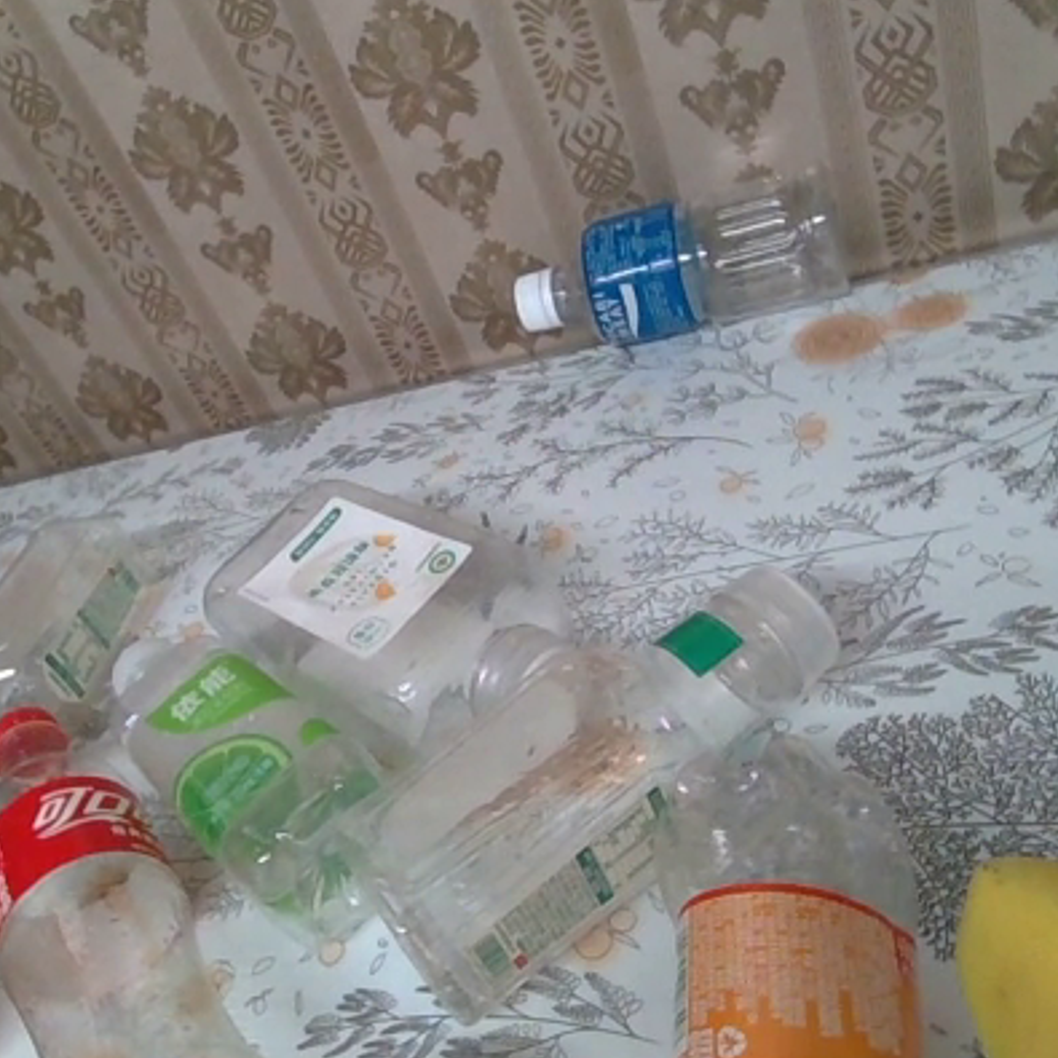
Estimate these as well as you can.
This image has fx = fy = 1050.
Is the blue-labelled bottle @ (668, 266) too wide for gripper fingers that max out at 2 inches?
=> yes
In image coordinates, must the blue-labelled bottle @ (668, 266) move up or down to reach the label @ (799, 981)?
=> down
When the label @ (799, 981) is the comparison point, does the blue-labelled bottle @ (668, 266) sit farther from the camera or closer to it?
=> farther
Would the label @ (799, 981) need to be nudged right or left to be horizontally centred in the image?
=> left
